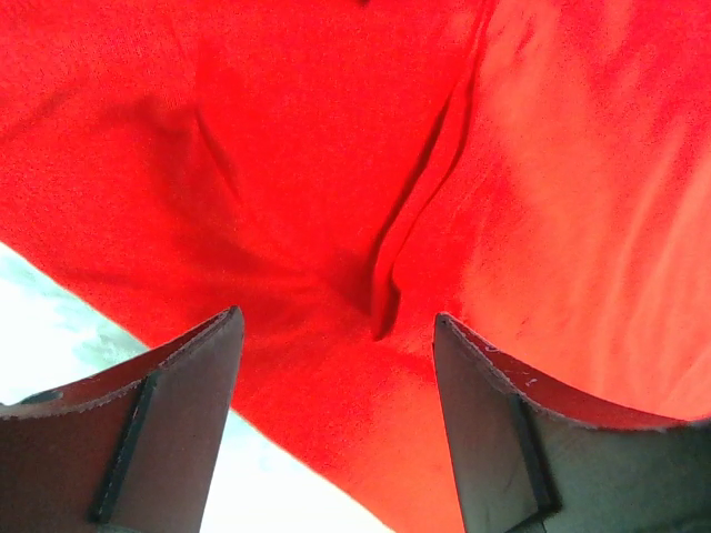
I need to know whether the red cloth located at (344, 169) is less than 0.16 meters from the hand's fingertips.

yes

